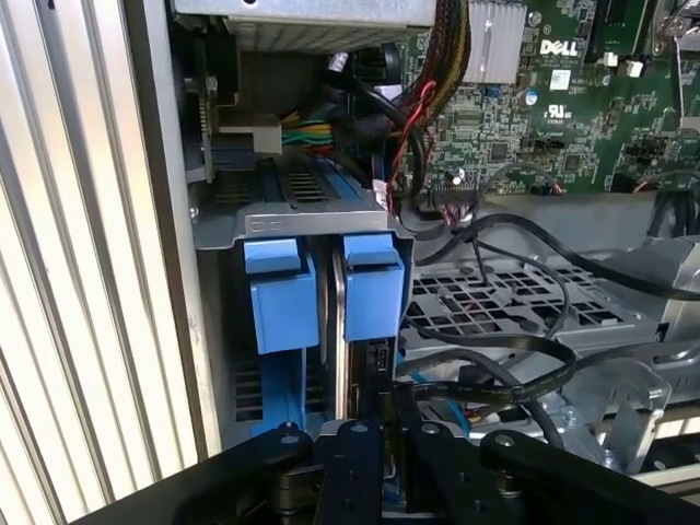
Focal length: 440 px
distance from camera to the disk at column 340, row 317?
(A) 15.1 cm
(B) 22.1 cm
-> (A)
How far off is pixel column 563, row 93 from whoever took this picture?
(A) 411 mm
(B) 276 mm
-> (B)
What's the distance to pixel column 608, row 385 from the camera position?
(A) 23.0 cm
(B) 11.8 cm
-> (A)
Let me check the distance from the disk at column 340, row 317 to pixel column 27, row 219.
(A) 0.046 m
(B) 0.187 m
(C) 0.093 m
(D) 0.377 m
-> (C)
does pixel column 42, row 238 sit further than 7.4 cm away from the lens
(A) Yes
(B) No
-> (A)
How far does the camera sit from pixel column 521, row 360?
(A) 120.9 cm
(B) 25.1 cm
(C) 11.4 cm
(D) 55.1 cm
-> (B)
